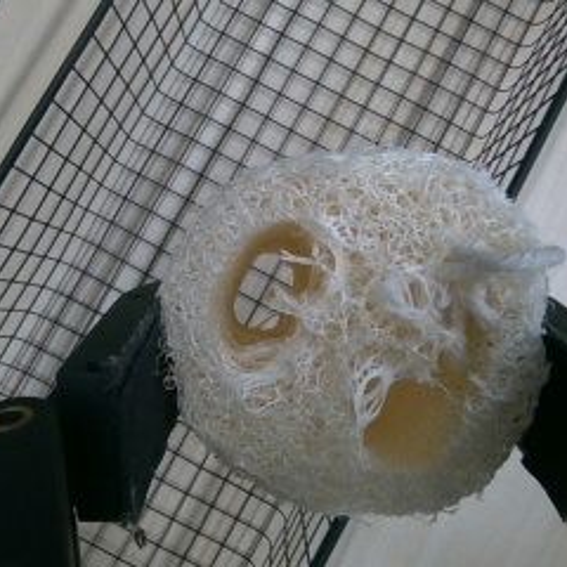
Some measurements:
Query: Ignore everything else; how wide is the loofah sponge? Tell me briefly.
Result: About 5.9 cm across.
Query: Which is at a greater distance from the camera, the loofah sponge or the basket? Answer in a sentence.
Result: The basket lies farther out.
